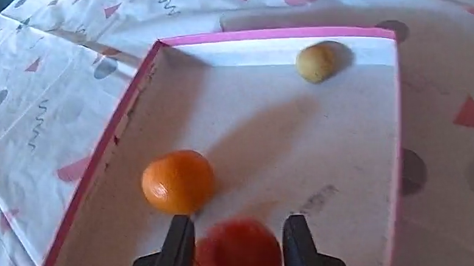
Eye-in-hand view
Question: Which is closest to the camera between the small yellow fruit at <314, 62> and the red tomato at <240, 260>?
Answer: Going with the red tomato.

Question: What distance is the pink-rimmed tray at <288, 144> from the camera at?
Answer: The depth is 23.0 cm.

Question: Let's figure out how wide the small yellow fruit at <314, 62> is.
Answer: 2.6 cm wide.

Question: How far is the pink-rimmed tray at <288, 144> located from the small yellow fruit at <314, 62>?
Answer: That's roughly 5.8 cm.

